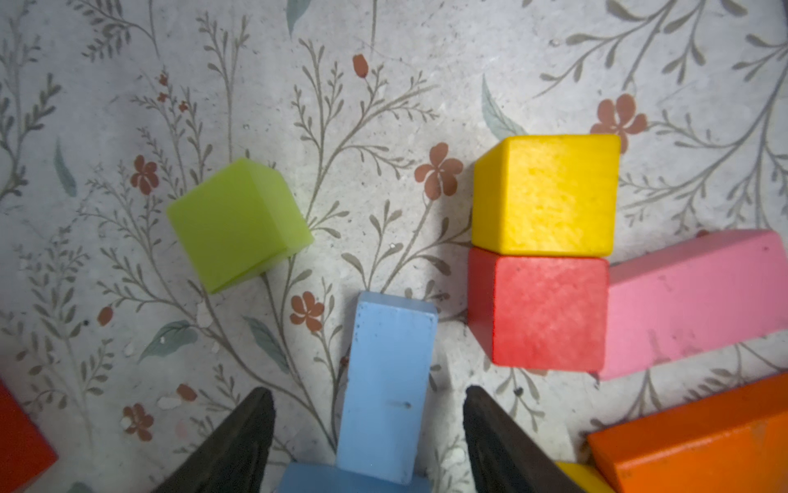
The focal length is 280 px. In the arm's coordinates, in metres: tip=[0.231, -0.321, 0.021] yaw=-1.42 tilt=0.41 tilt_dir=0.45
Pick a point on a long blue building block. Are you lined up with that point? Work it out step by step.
Long blue building block: at (388, 385)
Going straight down, the gripper lands at: (377, 391)
Error right in the picture ≈ 0.004 m
Error up in the picture ≈ 0.002 m
Picture right, in the arm's axes = (cos(yaw), sin(yaw)) = (cos(-1.42), sin(-1.42)) = (0.150, -0.989)
Picture up, in the arm's axes = (-sin(yaw), cos(yaw)) = (0.989, 0.150)
Move = error right × picture right + error up × picture up = 0.004 × (0.150, -0.989) + 0.002 × (0.989, 0.150) = (0.003, -0.004) m
Goal = tip + move = (0.231, -0.321) + (0.003, -0.004) = (0.234, -0.325) m
Distance to move = √(0.003² + (-0.004)²) = 0.005 m
Lined up (within 0.02 m)? 0.005 < 0.02, so yes
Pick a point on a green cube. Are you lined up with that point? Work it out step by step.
Green cube: at (239, 222)
Going straight down, the gripper lands at: (377, 391)
Error right in the picture ≈ -0.041 m
Error up in the picture ≈ 0.057 m
Picture right, in the arm's axes = (cos(yaw), sin(yaw)) = (cos(-1.42), sin(-1.42)) = (0.150, -0.989)
Picture up, in the arm's axes = (-sin(yaw), cos(yaw)) = (0.989, 0.150)
Move = error right × picture right + error up × picture up = -0.041 × (0.150, -0.989) + 0.057 × (0.989, 0.150) = (0.050, 0.049) m
Goal = tip + move = (0.231, -0.321) + (0.050, 0.049) = (0.281, -0.272) m
Distance to move = √(0.050² + 0.049²) = 0.070 m
Lined up (within 0.02 m)? 0.070 ≥ 0.02, so no
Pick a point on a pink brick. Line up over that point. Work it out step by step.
Pink brick: at (694, 298)
Going straight down, the gripper lands at: (377, 391)
Error right in the picture ≈ 0.103 m
Error up in the picture ≈ 0.034 m
Picture right, in the arm's axes = (cos(yaw), sin(yaw)) = (cos(-1.42), sin(-1.42)) = (0.150, -0.989)
Picture up, in the arm's axes = (-sin(yaw), cos(yaw)) = (0.989, 0.150)
Move = error right × picture right + error up × picture up = 0.103 × (0.150, -0.989) + 0.034 × (0.989, 0.150) = (0.049, -0.097) m
Goal = tip + move = (0.231, -0.321) + (0.049, -0.097) = (0.280, -0.418) m
Distance to move = √(0.049² + (-0.097)²) = 0.109 m
Lined up to begin with (within 0.02 m)? 0.109 ≥ 0.02, so no
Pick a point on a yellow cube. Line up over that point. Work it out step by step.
Yellow cube: at (546, 196)
Going straight down, the gripper lands at: (377, 391)
Error right in the picture ≈ 0.050 m
Error up in the picture ≈ 0.064 m
Picture right, in the arm's axes = (cos(yaw), sin(yaw)) = (cos(-1.42), sin(-1.42)) = (0.150, -0.989)
Picture up, in the arm's axes = (-sin(yaw), cos(yaw)) = (0.989, 0.150)
Move = error right × picture right + error up × picture up = 0.050 × (0.150, -0.989) + 0.064 × (0.989, 0.150) = (0.071, -0.040) m
Goal = tip + move = (0.231, -0.321) + (0.071, -0.040) = (0.302, -0.361) m
Distance to move = √(0.071² + (-0.040)²) = 0.081 m
Lined up to begin with (within 0.02 m)? 0.081 ≥ 0.02, so no
